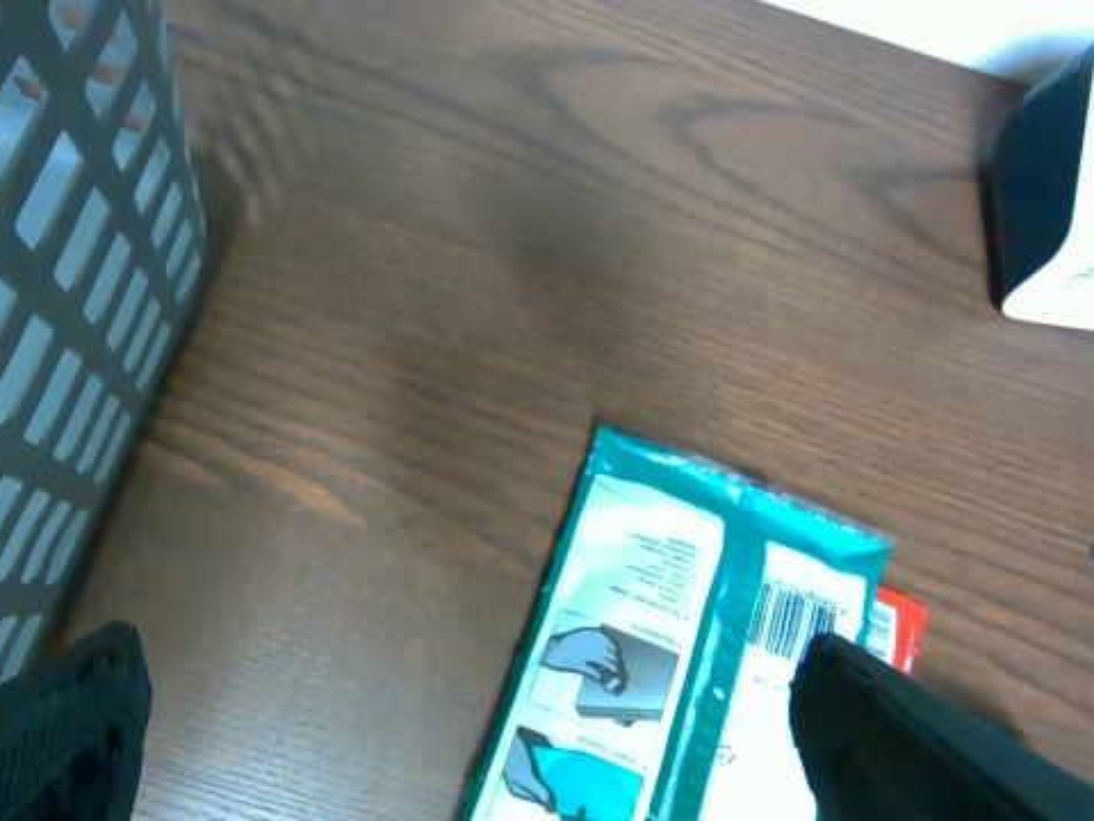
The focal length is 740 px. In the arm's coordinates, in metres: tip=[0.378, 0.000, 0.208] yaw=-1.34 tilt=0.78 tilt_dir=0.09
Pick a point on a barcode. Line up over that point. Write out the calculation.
Barcode: pixel (792, 612)
Going straight down, the gripper lands at: (402, 660)
Error right in the image ≈ 0.160 m
Error up in the image ≈ 0.020 m
Image right, in the arm's axes = (cos(yaw), sin(yaw)) = (cos(-1.34), sin(-1.34)) = (0.229, -0.973)
Image up, in the arm's axes = (-sin(yaw), cos(yaw)) = (0.973, 0.229)
Move = error right · image right + error up · image up = 0.160 · (0.229, -0.973) + 0.020 · (0.973, 0.229) = (0.056, -0.151) m
Goal = tip + move = (0.378, 0.000) + (0.056, -0.151) = (0.434, -0.151) m
Length of the move = √(0.056² + (-0.151)²) = 0.161 m
Lined up before moving (within 0.02 m)? 0.161 ≥ 0.02, so no
